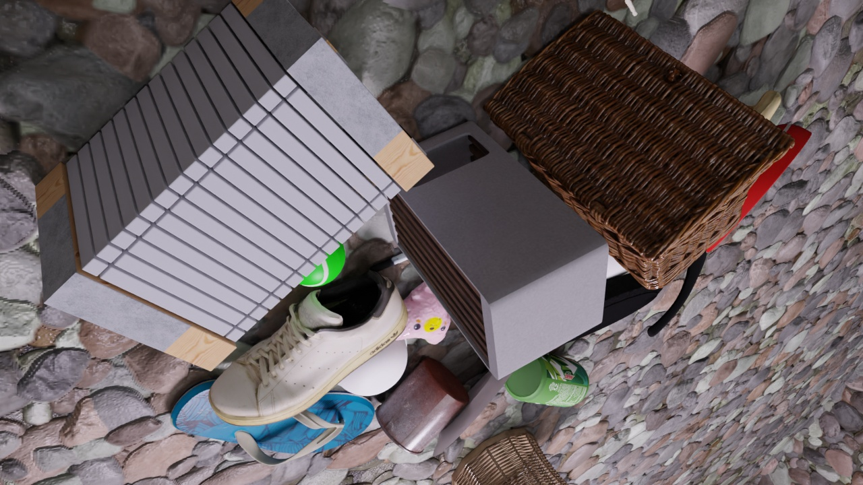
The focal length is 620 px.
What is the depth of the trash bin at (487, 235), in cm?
60.7
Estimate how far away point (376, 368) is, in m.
0.793
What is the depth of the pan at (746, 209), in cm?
88.8
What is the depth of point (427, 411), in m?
0.842
